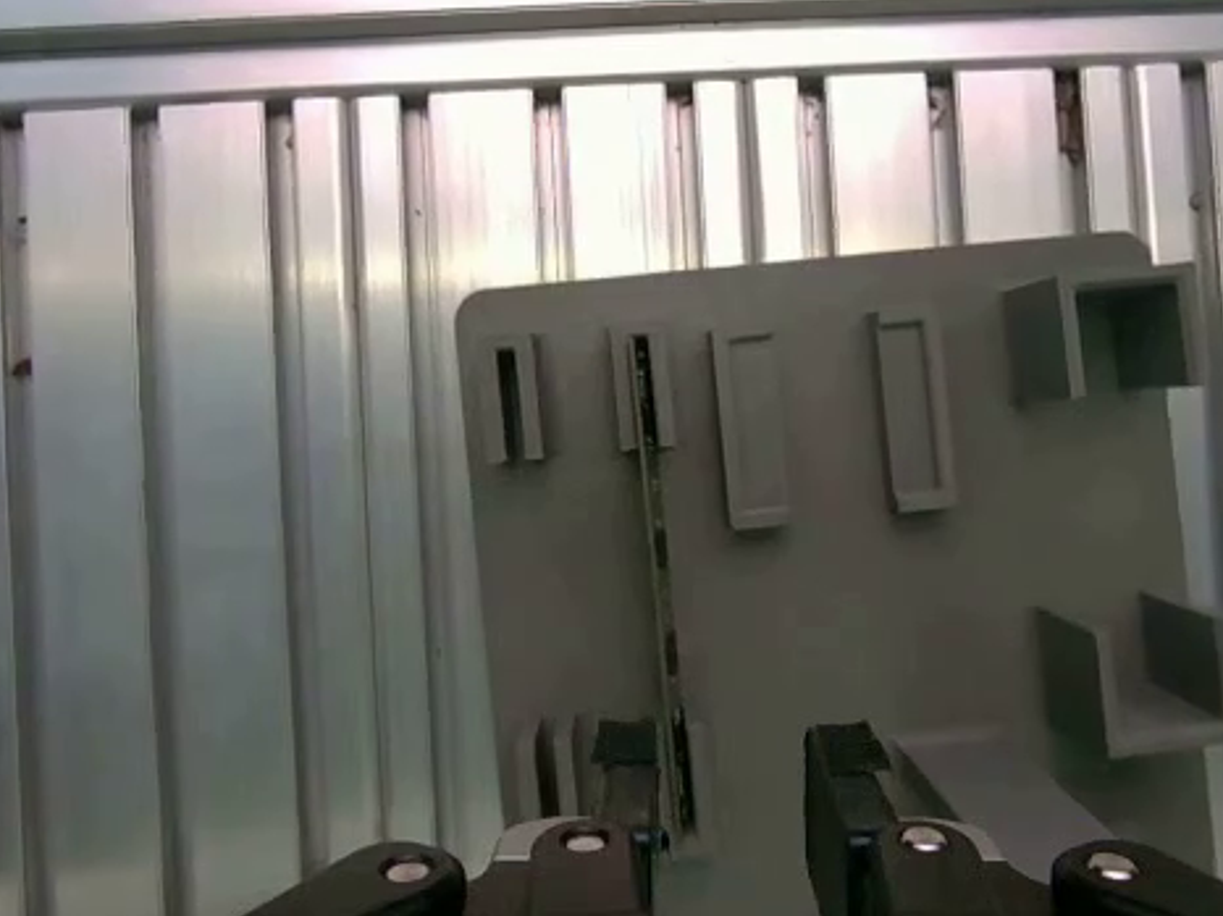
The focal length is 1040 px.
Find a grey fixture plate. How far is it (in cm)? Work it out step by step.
Location: (877, 589)
Edge pixels: (490, 646), (1182, 579)
Size in the image = sqrt((1182 - 490)**2 + (646 - 579)**2) = 695 px
Physical size ~ 20.4 cm
Distance from the camera = focal length * physical size / size in the image = 1040 * 20.4 / 695 = 30.5 cm
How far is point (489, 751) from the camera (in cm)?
30.4
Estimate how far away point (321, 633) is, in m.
0.305
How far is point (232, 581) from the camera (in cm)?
30.4
